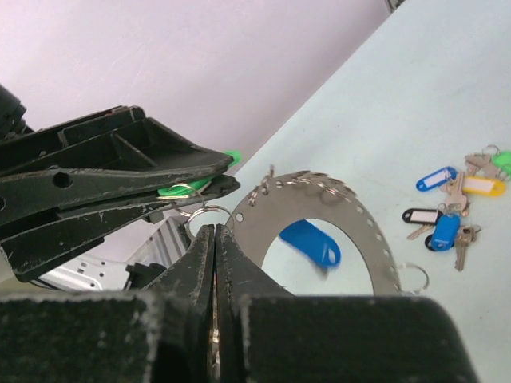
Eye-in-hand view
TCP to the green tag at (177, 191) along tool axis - 2.0 cm
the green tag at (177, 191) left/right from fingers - Left: 1.8 cm
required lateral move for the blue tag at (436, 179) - Right
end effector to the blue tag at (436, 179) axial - 21.3 cm
